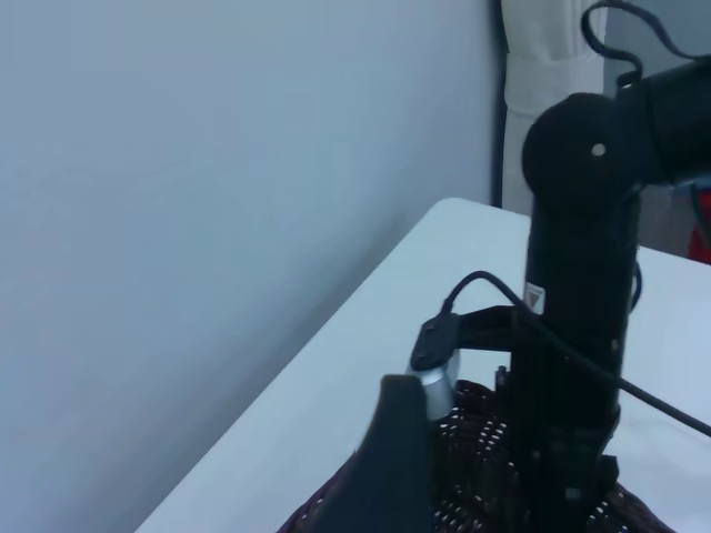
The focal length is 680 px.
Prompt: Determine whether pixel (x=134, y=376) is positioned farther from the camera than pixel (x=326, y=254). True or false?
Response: false

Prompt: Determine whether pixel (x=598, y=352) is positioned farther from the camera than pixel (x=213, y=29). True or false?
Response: false

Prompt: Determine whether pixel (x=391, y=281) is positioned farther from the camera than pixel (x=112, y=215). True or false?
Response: true

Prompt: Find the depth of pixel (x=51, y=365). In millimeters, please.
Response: 656

